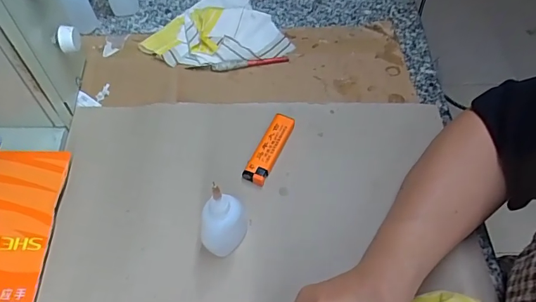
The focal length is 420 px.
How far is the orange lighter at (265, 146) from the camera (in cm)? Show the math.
Edge pixels: (286, 115), (251, 182)
True span ≈ 7.6 cm
Span in pixels = √((286 − 251)² + (182 − 115)²) = 76 px
Distance from the camera = focal length × true span / span in pixels = 420 × 7.6 / 76 = 42.0 cm
